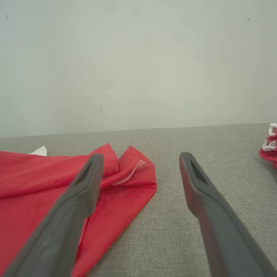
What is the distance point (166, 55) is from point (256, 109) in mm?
299

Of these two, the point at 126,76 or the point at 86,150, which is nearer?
the point at 86,150

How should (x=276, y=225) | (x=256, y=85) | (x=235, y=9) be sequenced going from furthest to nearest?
(x=256, y=85), (x=235, y=9), (x=276, y=225)

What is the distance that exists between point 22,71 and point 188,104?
0.46 m

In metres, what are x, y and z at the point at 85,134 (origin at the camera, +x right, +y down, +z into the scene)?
(-0.104, -0.008, 0.383)

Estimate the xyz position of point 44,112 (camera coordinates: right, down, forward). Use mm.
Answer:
(-271, -74, 569)

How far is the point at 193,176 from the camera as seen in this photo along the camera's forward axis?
87 mm

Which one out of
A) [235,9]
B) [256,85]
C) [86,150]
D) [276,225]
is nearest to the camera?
[276,225]

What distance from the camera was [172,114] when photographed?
55.0 centimetres

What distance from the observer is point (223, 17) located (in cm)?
45.1

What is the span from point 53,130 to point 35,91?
117 mm

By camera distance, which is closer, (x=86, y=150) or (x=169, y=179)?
(x=169, y=179)

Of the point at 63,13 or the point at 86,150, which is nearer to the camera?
the point at 86,150

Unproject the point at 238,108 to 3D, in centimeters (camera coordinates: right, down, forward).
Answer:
(28.6, -8.6, 53.1)

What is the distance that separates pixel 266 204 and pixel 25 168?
0.901 feet

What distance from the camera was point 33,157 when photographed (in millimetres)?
245

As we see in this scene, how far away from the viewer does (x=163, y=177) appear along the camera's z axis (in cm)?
23.8

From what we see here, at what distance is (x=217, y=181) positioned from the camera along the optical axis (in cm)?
22.6

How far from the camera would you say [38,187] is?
0.21 meters

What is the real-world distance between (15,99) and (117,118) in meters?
0.29

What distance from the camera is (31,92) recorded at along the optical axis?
21.56 inches

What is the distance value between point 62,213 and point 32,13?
0.56m

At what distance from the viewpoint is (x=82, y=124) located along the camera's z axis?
580mm
